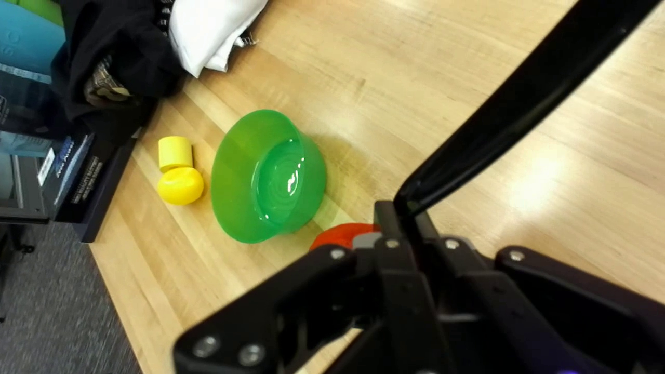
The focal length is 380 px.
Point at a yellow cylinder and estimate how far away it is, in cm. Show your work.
Position in the image: (175, 152)
Opposite edges: (158, 155), (191, 151)
Apparent size = √((191 − 158)² + (155 − 151)²) = 33 px
True size ≈ 3.8 cm
Depth = focal length × true size ÷ apparent size = 380 × 3.8 ÷ 33 = 43.8 cm
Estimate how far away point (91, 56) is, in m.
0.459
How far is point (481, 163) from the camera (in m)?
0.112
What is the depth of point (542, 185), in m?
0.247
